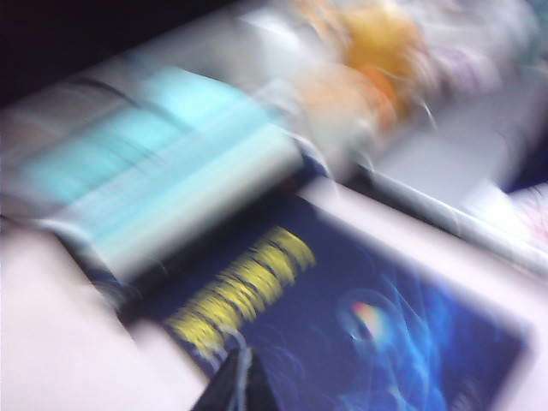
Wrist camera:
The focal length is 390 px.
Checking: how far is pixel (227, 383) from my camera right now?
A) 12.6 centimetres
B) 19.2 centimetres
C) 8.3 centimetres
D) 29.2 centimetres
C
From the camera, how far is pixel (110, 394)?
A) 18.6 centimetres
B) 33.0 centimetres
B
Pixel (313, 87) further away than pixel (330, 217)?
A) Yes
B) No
A
